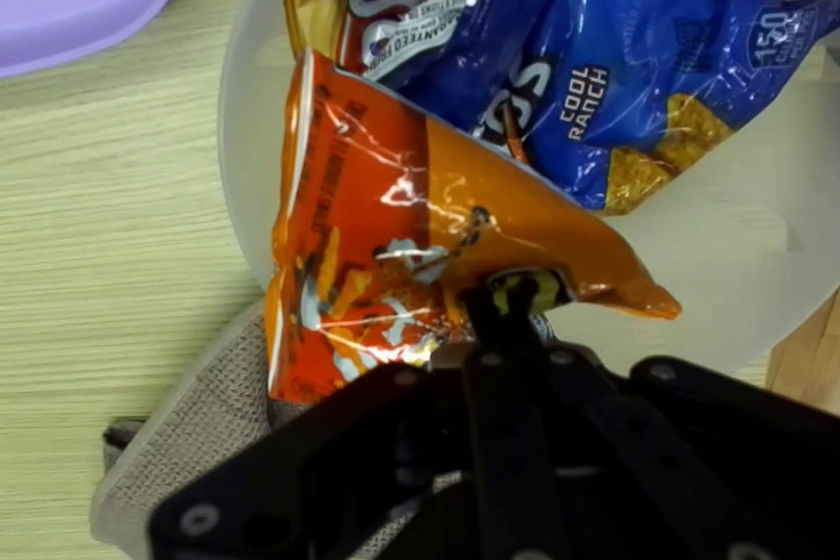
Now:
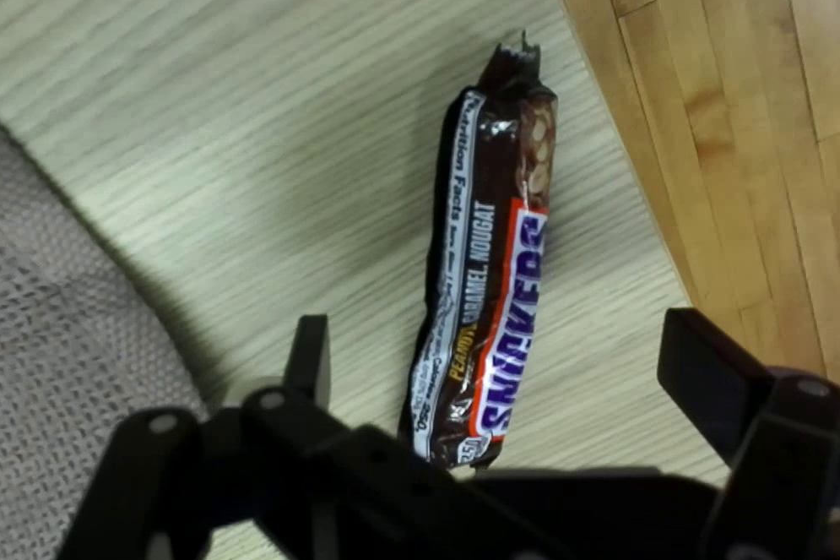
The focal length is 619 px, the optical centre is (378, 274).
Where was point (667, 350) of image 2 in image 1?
on the gripper
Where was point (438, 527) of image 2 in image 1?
on the gripper
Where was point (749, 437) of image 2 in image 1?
on the gripper
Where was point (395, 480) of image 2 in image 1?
on the gripper
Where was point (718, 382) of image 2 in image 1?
on the gripper
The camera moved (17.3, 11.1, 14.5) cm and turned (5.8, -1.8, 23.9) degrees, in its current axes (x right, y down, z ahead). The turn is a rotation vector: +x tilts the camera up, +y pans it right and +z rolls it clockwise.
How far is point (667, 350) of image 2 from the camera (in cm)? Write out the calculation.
Same point in image 1: it moves with the camera, so can't triangulate
Depth by eye ≈ 15.8 cm
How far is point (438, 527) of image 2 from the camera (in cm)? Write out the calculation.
Same point in image 1: it moves with the camera, so can't triangulate
Depth by eye ≈ 7.7 cm
